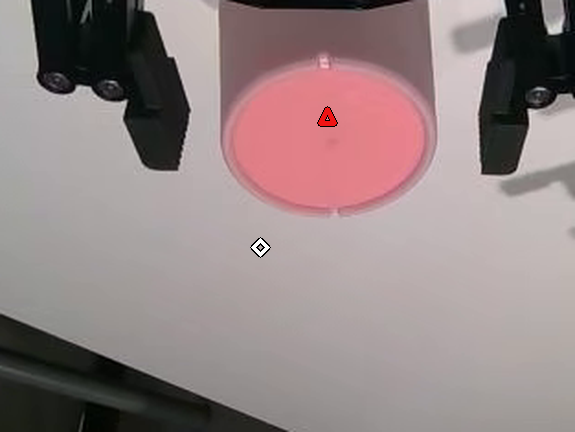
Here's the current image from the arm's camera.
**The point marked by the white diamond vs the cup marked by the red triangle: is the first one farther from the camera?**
Yep.

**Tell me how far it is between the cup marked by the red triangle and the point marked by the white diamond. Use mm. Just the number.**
176

